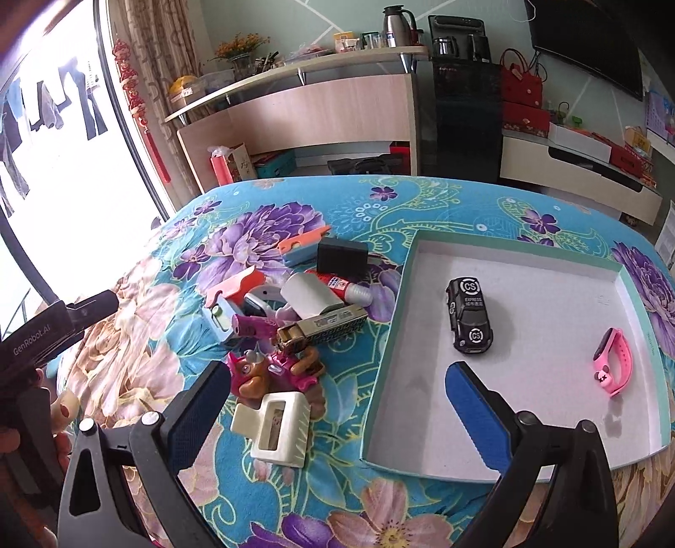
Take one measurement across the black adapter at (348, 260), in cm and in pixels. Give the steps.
Physical span ~ 5.3 cm
Edge pixels: (316, 255), (368, 264)
Span in the image = sqrt((368 - 316)**2 + (264 - 255)**2) = 53 px
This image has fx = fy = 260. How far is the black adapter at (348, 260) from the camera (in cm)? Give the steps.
Distance = focal length * physical span / span in the image = 260 * 5.3 / 53 = 26.0 cm
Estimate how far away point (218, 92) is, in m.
0.841
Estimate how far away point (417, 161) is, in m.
0.917
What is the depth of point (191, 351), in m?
0.236
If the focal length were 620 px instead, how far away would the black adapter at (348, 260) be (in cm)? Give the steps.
Distance = focal length * physical span / span in the image = 620 * 5.3 / 53 = 62.0 cm
